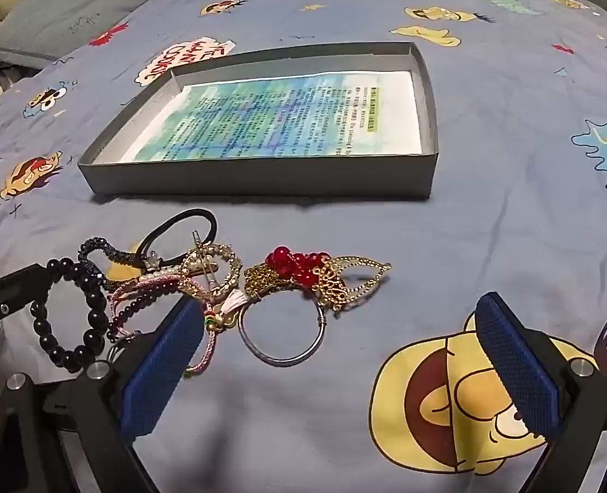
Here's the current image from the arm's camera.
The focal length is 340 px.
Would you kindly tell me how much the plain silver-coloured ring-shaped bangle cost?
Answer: I'm sorry, but I can't tell its price from the photo.
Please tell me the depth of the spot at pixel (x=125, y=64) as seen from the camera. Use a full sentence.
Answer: The camera is separated from the spot at pixel (x=125, y=64) by 47.4 cm.
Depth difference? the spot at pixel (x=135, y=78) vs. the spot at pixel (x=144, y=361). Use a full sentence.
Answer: From the camera, the spot at pixel (x=135, y=78) is more distant than the spot at pixel (x=144, y=361) by 35.1 cm.
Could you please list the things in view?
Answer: I can see a shallow grey box with a printed sheet inside, a pile of bracelets and bangles, an ornament with red beads and gold-coloured metalwork, a cloth with cartoon prints, and parts of a gripper.
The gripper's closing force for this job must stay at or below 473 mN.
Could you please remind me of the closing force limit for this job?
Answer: The closing force limit for this job is 473 mN.
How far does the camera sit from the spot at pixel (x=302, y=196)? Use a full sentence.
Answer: The picture puts the spot at pixel (x=302, y=196) at a depth of 22.4 cm.
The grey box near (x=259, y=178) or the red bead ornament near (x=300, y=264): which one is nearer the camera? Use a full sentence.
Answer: Depth-wise, of the grey box near (x=259, y=178) and the red bead ornament near (x=300, y=264), the nearer is the red bead ornament.
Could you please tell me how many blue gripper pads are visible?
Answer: Two blue pads.
